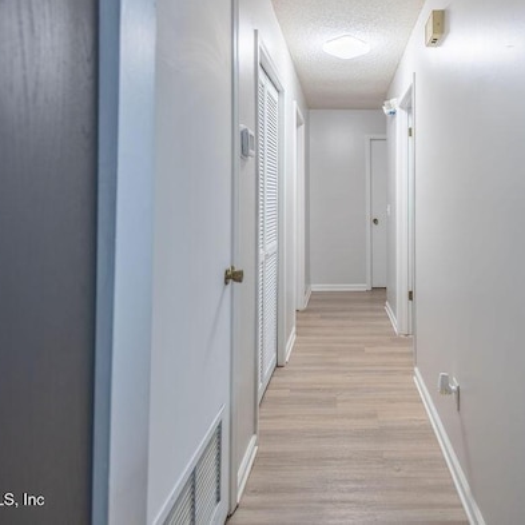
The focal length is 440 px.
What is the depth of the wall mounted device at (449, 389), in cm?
197.5
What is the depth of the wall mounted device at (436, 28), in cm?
212.7
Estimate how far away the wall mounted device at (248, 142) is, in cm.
184.0
